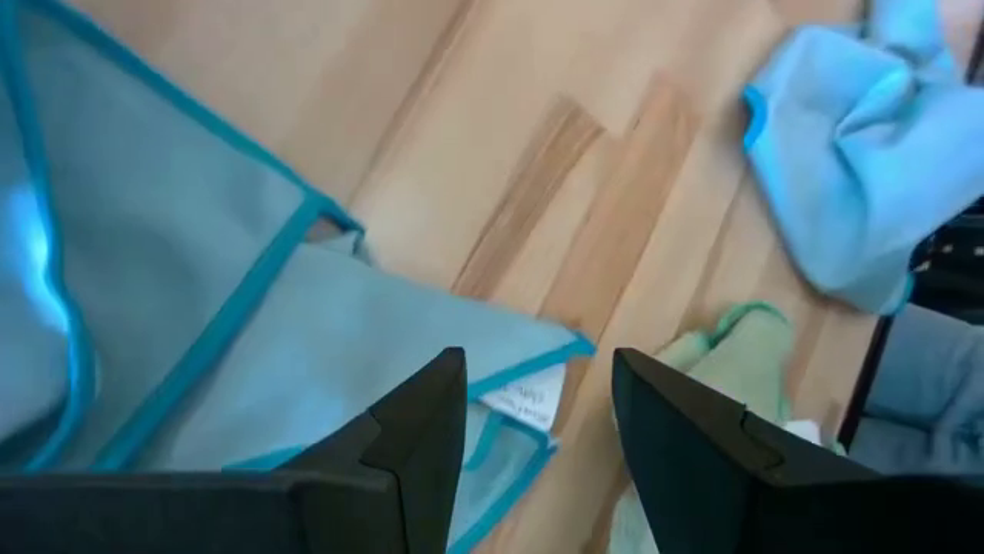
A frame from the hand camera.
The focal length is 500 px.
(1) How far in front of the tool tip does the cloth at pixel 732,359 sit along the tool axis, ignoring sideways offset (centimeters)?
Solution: 13.4
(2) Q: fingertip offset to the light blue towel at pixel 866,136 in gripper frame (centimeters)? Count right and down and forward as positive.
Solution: (+22.8, -3.5, +23.5)
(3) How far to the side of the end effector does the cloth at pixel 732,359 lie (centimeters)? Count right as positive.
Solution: +11.3
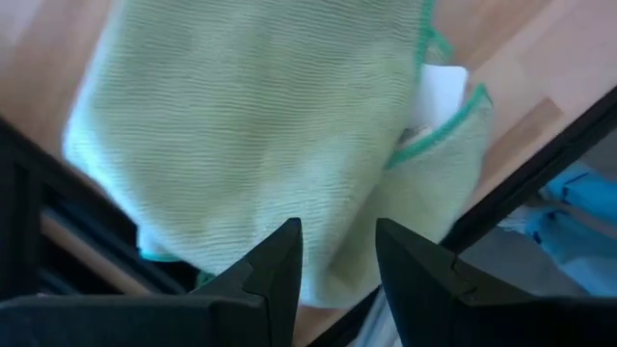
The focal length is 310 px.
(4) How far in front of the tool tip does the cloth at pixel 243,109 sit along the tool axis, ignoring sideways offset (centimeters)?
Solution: 5.8
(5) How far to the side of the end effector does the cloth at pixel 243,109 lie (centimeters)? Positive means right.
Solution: -4.4
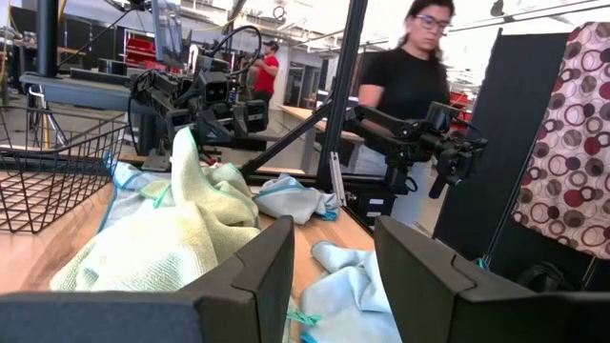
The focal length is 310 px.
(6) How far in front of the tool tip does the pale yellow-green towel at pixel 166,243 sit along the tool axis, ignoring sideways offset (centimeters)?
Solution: 11.0
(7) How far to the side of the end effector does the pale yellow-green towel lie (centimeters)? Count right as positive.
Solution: -12.1
